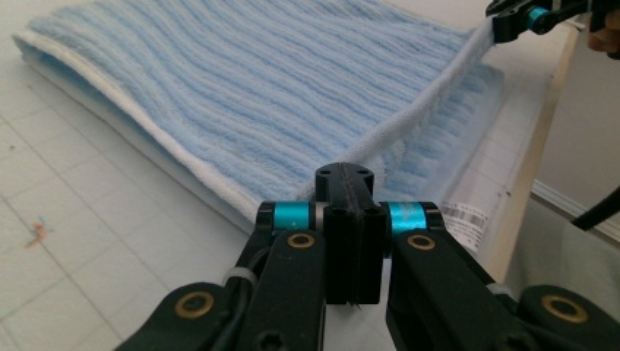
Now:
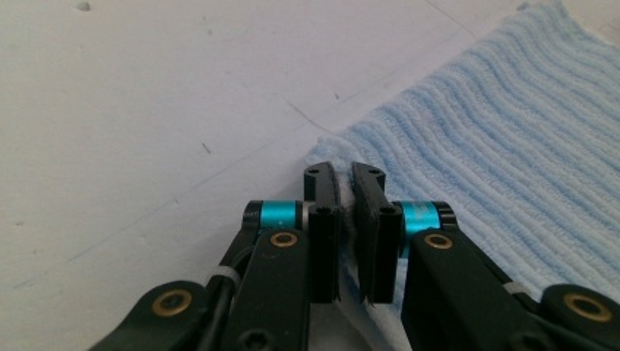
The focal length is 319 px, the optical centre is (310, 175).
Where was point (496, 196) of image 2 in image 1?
[190, 48]
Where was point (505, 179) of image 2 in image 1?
[202, 42]
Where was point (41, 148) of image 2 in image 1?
out of view
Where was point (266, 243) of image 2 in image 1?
on the gripper
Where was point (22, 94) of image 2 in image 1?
out of view
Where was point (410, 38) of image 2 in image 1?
out of view
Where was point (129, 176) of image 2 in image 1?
out of view
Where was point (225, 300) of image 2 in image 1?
on the gripper
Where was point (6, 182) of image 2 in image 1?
out of view
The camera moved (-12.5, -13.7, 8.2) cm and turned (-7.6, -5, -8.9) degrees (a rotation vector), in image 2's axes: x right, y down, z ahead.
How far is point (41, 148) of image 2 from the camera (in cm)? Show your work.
Match in image 1: out of view, so can't triangulate
Estimated depth ≈ 10.8 cm
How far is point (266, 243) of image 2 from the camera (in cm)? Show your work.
Match in image 1: it moves with the camera, so can't triangulate
Estimated depth ≈ 6.7 cm
